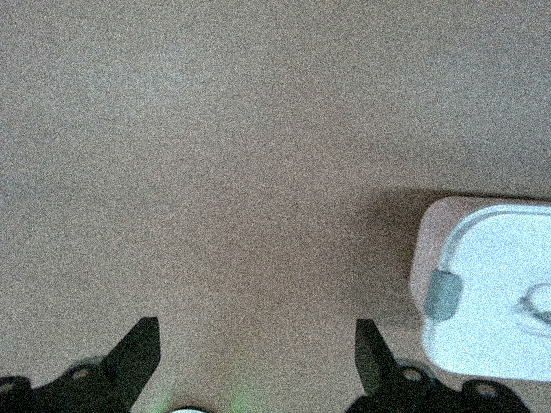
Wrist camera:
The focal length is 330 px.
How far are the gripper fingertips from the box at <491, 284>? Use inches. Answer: 14.1 inches
